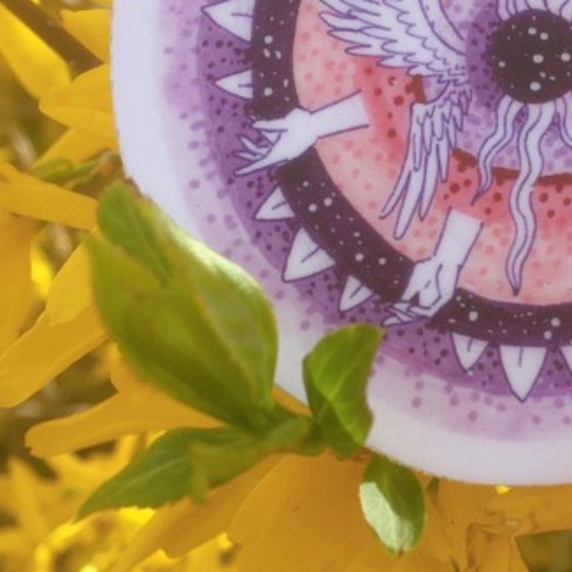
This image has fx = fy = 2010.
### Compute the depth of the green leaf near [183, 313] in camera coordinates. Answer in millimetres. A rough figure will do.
155 millimeters

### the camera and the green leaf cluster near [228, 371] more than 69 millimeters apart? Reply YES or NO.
YES

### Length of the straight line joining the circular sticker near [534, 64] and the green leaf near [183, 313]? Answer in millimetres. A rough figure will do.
49 millimeters

